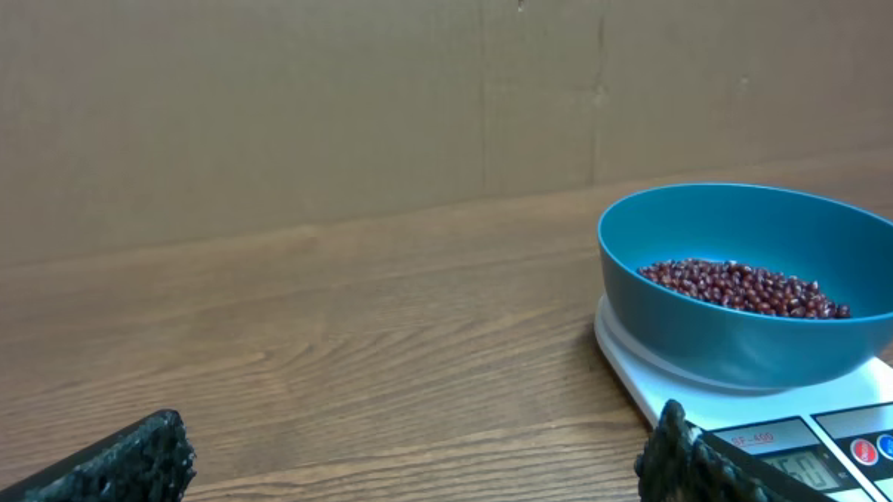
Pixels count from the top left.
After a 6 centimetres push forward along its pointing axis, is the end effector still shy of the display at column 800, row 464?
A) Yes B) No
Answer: A
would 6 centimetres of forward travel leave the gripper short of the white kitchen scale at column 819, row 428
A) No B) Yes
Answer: B
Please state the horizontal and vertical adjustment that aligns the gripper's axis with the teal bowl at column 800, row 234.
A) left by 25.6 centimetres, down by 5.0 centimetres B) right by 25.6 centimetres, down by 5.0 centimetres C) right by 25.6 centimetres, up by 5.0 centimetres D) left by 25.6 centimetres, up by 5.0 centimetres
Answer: B
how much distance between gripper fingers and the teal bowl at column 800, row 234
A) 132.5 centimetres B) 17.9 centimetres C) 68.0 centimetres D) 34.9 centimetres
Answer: D
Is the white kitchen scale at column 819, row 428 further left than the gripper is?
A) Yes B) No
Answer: B
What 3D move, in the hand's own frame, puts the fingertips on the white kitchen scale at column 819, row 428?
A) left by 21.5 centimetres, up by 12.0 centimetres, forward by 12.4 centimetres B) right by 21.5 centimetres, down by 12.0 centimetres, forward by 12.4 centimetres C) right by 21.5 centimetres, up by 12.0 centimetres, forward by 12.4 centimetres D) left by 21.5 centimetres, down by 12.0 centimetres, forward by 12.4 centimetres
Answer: B
